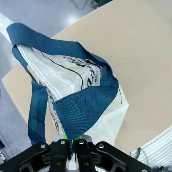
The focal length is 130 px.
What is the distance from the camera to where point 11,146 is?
1398mm

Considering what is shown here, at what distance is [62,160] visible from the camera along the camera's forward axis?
79mm

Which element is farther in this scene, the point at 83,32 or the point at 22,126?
the point at 22,126

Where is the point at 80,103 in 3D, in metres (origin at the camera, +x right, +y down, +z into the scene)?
(-0.005, 0.017, 0.129)

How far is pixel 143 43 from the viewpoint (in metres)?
0.401

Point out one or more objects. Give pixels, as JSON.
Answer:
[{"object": "navy handle", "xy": [79, 107]}, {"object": "bag", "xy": [64, 71]}]

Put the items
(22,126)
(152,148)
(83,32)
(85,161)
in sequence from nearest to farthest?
(85,161), (83,32), (152,148), (22,126)

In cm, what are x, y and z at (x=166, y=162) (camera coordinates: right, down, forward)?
(55.1, 49.8, 64.4)

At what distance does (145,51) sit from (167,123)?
0.288m

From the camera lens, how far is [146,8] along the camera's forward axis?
0.383 metres

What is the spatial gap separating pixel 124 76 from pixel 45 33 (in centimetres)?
102.3

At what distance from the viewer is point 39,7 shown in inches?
44.13

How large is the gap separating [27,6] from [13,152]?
1838 mm

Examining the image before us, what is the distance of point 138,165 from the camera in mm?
74

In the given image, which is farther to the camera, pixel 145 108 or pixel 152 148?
pixel 152 148

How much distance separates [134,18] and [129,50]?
11.8 centimetres

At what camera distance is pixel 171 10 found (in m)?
0.372

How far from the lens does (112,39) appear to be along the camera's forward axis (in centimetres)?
40.8
